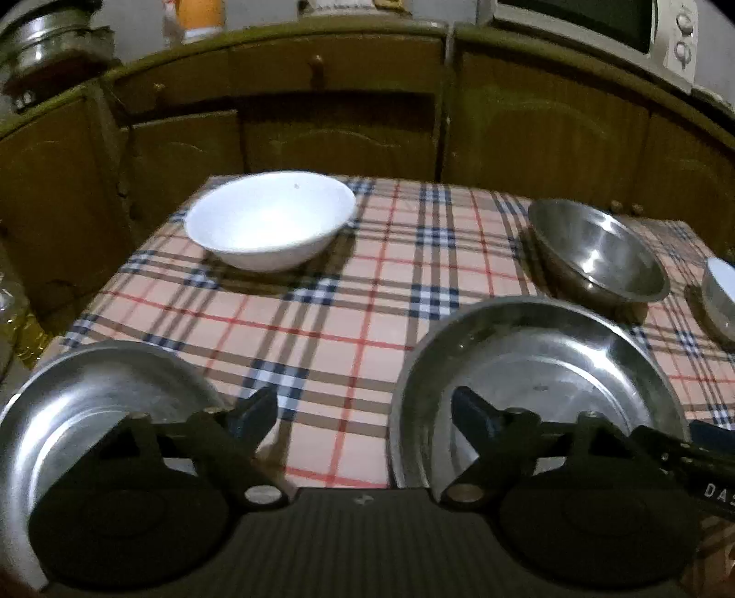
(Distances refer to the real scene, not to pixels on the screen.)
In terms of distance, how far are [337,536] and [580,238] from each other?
1.215 ft

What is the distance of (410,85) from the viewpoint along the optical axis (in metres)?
0.44

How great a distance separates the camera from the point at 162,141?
22.69 inches

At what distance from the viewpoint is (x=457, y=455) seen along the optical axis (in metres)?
0.17

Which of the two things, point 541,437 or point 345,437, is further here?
point 345,437

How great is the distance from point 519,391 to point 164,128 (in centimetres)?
77.6

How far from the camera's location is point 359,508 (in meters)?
0.06

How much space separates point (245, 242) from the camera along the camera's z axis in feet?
0.98

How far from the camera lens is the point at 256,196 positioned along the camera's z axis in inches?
12.37

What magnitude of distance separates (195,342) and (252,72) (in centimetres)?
49.9

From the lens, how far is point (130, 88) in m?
0.49

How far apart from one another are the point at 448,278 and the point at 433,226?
8.7 cm

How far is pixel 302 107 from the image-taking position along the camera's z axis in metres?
0.51

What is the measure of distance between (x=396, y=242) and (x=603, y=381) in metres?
0.22

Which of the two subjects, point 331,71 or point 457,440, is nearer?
point 457,440

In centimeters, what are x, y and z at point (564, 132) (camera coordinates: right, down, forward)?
(33.1, -30.4, 44.3)

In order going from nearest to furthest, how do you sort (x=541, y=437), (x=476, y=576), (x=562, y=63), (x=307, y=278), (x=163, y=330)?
(x=476, y=576), (x=541, y=437), (x=163, y=330), (x=307, y=278), (x=562, y=63)

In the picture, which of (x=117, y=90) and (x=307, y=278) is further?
(x=117, y=90)

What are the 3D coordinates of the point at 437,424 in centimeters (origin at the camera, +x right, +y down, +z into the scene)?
(4.0, 6.1, 18.2)

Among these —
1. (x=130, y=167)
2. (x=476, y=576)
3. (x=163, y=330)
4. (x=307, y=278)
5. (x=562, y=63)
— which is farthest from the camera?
(x=130, y=167)

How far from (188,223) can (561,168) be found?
56.9 cm

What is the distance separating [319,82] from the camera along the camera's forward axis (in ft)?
1.51

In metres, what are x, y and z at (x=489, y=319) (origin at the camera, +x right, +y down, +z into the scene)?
(0.084, 0.003, 0.224)
